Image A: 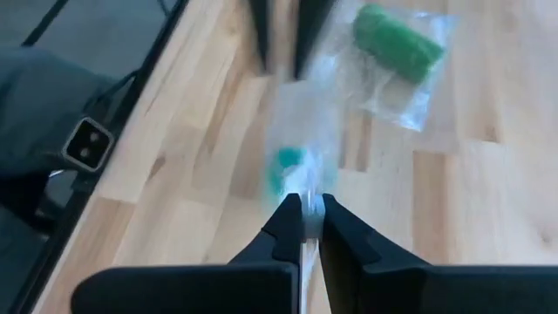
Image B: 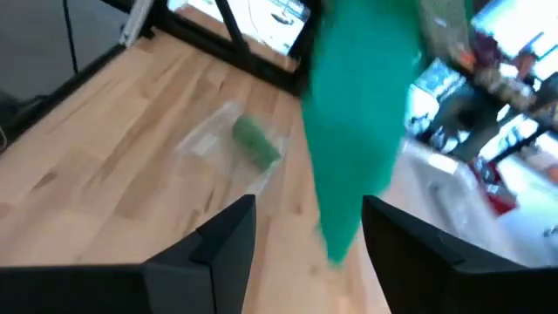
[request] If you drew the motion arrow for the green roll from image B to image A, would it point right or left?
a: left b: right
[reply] b
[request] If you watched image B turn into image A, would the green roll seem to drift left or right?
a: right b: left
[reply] a
